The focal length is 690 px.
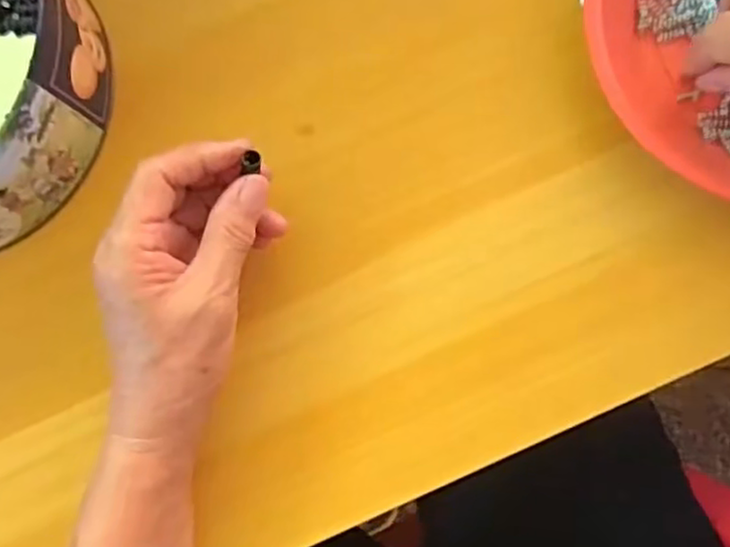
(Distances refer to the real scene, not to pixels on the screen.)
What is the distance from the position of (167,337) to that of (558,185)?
0.694ft

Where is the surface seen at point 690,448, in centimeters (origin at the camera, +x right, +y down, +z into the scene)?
(40.1, 21.4, 86.3)

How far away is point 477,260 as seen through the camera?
0.361 metres

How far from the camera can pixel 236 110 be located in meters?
0.373

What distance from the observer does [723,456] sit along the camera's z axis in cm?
85.4

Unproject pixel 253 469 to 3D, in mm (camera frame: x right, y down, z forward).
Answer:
(-56, 97, 348)

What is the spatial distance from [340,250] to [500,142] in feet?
0.349

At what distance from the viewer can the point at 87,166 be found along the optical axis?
1.207 ft

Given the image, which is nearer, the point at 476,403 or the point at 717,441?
the point at 476,403

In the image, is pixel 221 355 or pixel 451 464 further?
pixel 451 464

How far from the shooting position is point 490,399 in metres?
0.355

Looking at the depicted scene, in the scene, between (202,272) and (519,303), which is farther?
(519,303)

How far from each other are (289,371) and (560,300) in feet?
0.468

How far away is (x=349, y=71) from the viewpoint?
1.249ft

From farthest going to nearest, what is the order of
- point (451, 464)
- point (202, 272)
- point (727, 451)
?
point (727, 451) → point (451, 464) → point (202, 272)

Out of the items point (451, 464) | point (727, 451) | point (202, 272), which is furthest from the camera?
point (727, 451)

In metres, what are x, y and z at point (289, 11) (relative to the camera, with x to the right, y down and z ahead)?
(-0.043, -0.149, 0.382)

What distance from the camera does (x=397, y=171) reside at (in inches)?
14.61

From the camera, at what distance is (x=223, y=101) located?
37.3 centimetres

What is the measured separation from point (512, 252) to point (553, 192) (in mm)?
39

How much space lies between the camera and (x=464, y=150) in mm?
376

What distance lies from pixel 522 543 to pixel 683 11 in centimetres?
35.6

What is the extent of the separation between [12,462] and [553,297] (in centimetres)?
28.9
